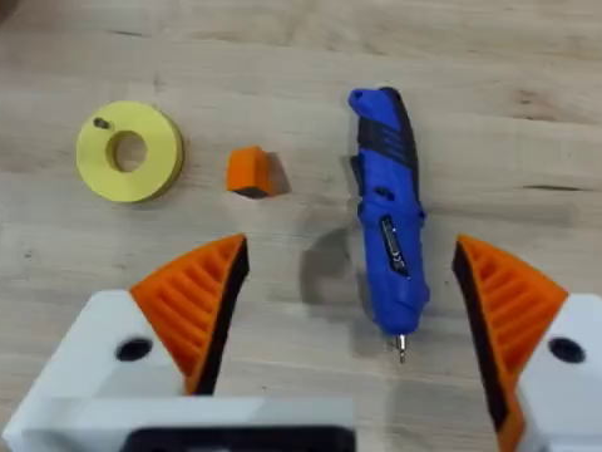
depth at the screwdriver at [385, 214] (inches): 14.4
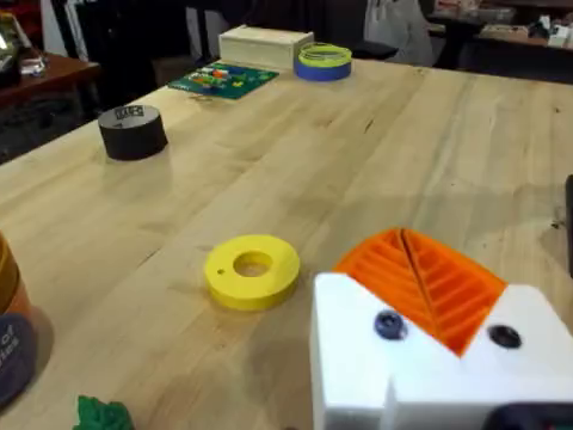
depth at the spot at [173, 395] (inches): 12.5
